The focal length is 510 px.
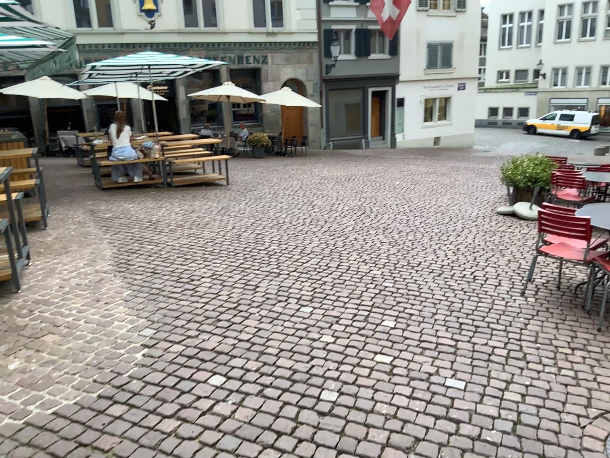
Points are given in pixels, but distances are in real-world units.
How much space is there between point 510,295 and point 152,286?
3081 mm

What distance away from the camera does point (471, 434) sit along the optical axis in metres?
2.41

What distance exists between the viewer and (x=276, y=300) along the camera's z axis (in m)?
4.16

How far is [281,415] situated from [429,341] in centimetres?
135

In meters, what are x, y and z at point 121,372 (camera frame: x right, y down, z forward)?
(-1.02, 0.82, 2.89)

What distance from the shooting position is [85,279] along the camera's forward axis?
4.50 m

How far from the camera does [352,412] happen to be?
2.56 metres

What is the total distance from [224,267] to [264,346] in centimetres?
176

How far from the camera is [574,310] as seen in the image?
13.4 ft

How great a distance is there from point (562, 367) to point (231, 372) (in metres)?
2.03

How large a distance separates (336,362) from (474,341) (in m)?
1.03

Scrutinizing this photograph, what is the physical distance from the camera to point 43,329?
3.46m

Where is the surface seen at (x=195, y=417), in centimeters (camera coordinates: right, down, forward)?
(-51, 92, 248)

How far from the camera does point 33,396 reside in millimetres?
2654

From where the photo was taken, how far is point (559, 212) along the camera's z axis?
3945 mm

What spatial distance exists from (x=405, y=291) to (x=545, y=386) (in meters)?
1.69

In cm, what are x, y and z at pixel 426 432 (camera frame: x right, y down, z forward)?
(61, 97, 242)

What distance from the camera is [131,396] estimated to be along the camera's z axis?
2652 millimetres
